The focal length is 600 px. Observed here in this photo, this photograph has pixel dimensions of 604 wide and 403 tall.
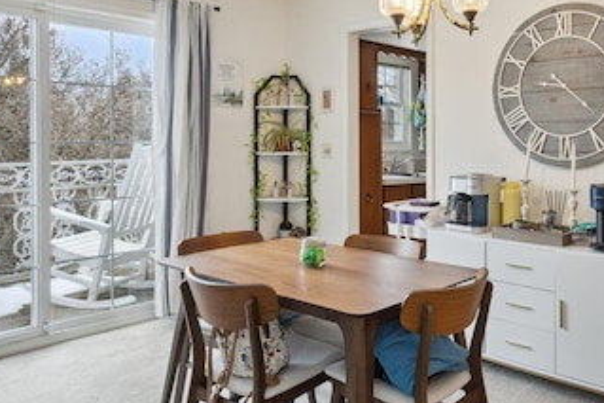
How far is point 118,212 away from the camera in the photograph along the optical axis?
14.7ft

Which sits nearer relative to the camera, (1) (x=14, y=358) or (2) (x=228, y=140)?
(1) (x=14, y=358)

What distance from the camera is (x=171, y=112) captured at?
4.46 m

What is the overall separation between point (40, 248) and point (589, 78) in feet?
11.6

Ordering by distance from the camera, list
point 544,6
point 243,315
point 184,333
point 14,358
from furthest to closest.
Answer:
point 14,358 → point 544,6 → point 184,333 → point 243,315

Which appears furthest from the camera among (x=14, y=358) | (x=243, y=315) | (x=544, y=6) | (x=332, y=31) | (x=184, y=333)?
(x=332, y=31)

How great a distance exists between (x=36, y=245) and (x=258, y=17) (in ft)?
7.79

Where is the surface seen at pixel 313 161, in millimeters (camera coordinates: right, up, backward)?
(117, 338, -5013)

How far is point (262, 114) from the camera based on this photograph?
5.03 metres

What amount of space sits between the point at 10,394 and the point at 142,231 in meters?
1.47

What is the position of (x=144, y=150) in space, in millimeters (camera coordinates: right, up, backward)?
(-1114, 384, -4592)

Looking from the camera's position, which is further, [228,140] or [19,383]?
[228,140]

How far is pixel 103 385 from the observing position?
345cm

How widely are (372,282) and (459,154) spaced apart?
6.18ft

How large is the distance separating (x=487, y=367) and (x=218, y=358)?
59.0 inches

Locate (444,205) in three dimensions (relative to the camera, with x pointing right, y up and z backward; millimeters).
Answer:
(936, -23, -3797)

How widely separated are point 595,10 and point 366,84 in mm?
2107

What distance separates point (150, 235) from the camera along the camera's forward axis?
15.2 feet

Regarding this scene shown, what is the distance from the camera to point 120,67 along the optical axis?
4444 millimetres

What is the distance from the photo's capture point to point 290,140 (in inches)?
196

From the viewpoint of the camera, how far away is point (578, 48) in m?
3.15

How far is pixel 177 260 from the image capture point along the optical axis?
2.81 metres

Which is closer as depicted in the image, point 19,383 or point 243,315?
point 243,315
